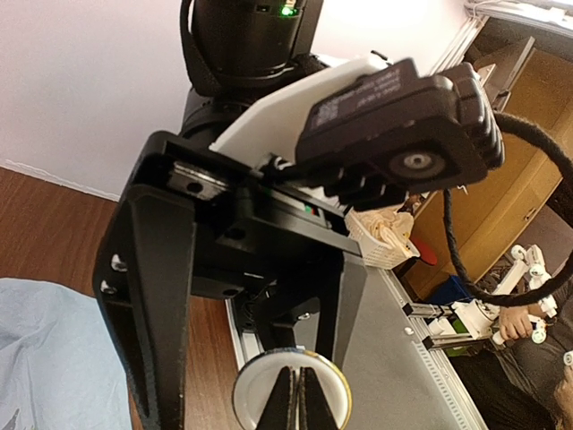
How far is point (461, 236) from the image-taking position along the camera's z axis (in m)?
2.37

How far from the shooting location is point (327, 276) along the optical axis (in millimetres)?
124

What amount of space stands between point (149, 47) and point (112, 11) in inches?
3.87

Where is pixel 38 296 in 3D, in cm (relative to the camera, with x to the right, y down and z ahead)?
(-31.8, 9.0, 27.5)

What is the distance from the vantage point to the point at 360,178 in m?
0.08

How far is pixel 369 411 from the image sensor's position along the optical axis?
0.42 metres

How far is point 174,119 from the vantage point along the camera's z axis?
50.8 cm

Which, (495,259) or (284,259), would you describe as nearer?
(284,259)

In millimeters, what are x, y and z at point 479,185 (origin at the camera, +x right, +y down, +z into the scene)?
(1667, -343, 2354)

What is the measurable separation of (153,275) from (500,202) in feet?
9.04

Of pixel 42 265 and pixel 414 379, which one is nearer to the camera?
pixel 42 265

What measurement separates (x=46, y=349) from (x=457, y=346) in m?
0.93

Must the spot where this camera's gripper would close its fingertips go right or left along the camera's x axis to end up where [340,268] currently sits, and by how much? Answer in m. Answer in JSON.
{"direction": "right", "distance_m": 0.018}

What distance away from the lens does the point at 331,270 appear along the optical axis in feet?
0.41

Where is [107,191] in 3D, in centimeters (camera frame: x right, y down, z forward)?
(-38.4, -6.7, 53.8)

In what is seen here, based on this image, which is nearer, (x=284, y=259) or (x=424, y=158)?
(x=424, y=158)

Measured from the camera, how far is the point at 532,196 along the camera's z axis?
2.16m

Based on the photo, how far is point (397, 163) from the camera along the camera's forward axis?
0.250 feet

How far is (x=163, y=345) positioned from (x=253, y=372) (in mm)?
35

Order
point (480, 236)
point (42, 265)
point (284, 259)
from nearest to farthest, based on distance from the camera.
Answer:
1. point (284, 259)
2. point (42, 265)
3. point (480, 236)

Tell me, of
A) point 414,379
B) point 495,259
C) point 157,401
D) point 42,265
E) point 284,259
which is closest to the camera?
point 157,401

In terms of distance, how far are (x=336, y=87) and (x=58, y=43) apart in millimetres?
566

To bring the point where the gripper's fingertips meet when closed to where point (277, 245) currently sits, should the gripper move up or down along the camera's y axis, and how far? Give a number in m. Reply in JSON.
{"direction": "up", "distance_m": 0.045}

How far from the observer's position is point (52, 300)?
0.28m

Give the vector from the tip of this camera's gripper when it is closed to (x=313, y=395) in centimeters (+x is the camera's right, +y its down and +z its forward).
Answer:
(0.4, -0.7, -2.1)

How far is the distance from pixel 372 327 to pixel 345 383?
1.888ft

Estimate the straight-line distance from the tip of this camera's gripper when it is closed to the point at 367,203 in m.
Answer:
0.07
